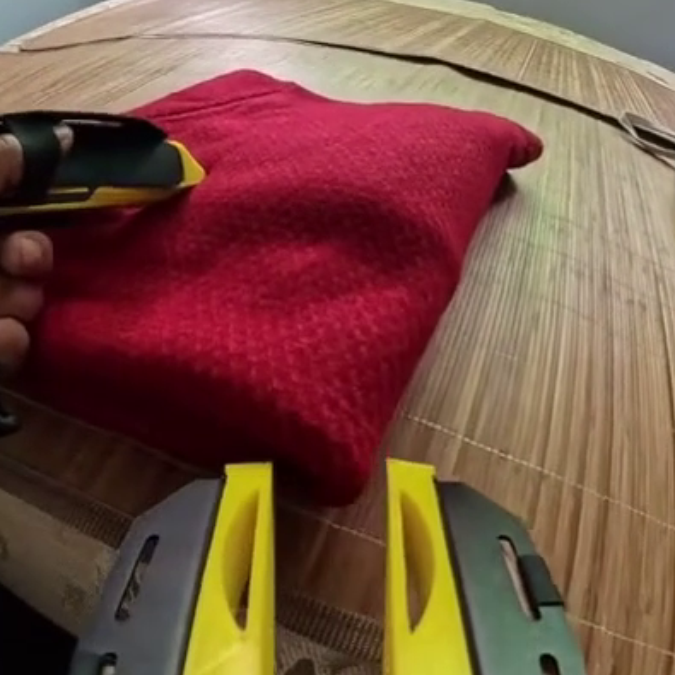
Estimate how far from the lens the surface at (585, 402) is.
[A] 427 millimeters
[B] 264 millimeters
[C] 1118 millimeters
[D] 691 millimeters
B
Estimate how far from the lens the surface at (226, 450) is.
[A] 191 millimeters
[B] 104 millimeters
A
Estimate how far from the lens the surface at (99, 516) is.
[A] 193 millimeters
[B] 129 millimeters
A
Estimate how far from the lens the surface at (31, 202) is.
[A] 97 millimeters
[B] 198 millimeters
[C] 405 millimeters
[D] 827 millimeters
B
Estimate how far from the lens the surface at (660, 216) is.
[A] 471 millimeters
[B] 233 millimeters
A
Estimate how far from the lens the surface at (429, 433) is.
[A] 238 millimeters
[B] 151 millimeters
A
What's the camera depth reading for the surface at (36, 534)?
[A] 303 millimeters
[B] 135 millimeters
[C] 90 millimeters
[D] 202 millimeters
D
